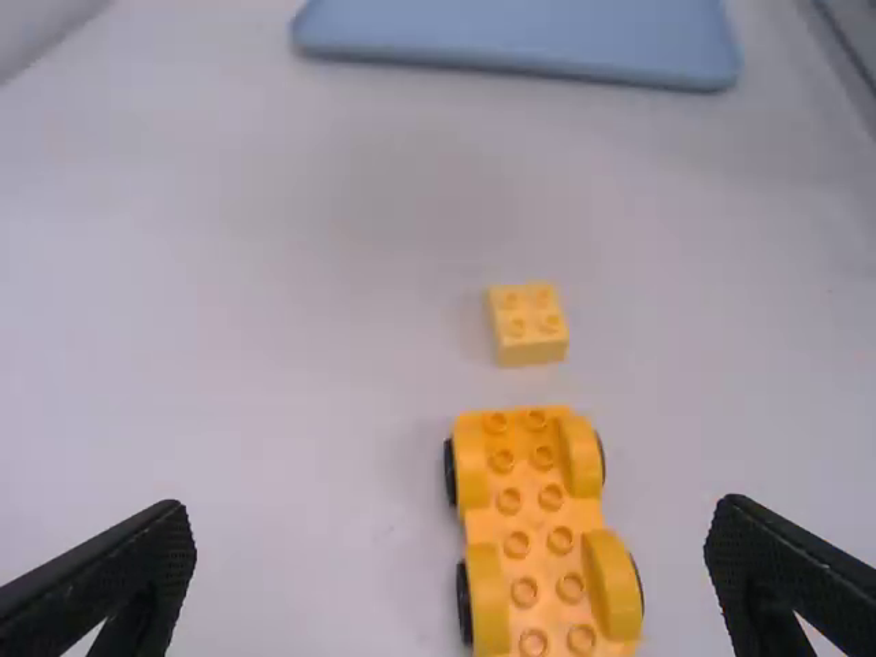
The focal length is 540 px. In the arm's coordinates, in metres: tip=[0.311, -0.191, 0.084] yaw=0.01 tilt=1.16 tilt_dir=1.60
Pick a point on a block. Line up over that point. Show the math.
Block: at (530, 331)
Going straight down, the gripper lands at: (467, 636)
Offset right in the picture ≈ 0.032 m
Offset up in the picture ≈ 0.127 m
Picture right, in the arm's axes = (cos(yaw), sin(yaw)) = (cos(0.01), sin(0.01)) = (1.000, 0.010)
Picture up, in the arm's axes = (-sin(yaw), cos(yaw)) = (-0.010, 1.000)
Move = offset right × picture right + offset up × picture up = 0.032 × (1.000, 0.010) + 0.127 × (-0.010, 1.000) = (0.031, 0.127) m
Target = tip + move = (0.311, -0.191) + (0.031, 0.127) = (0.342, -0.064) m
Length of the move = √(0.031² + 0.127²) = 0.131 m
Already lined up (within 0.02 m)? 0.131 ≥ 0.02, so no
